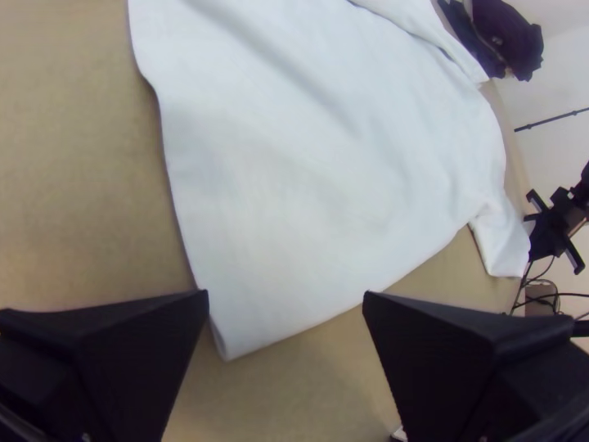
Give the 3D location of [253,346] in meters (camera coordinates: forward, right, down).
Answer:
(0.145, -0.023, 0.070)

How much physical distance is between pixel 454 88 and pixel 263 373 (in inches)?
18.14

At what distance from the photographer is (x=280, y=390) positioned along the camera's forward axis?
0.149 metres

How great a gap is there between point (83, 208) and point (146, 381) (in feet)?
0.308

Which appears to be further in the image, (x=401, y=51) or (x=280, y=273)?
(x=401, y=51)

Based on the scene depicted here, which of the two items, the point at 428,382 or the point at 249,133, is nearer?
the point at 428,382

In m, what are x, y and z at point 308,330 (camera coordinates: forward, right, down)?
(0.166, 0.009, 0.068)

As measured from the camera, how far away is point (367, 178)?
21.5 cm

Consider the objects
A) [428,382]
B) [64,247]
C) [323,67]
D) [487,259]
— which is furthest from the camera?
[487,259]

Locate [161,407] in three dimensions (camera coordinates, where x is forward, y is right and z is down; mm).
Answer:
(63, -39, 55)

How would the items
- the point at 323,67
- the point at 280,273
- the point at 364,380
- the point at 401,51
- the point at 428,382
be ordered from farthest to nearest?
the point at 401,51 → the point at 323,67 → the point at 364,380 → the point at 280,273 → the point at 428,382

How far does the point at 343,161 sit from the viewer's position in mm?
203

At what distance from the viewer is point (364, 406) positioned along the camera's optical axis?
0.601 feet

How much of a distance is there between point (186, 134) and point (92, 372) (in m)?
0.131

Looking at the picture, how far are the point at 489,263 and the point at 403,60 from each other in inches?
11.77

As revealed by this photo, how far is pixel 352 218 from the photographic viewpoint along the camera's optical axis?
20.0cm

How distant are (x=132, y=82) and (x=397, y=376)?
187 millimetres

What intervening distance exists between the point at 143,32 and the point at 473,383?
22.5 cm

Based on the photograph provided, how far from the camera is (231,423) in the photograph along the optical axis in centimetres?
12.9

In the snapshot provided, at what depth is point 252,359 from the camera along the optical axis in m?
0.144

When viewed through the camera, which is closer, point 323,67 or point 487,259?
point 323,67

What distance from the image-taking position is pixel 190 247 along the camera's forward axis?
5.35 inches

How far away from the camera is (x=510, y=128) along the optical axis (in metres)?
0.656
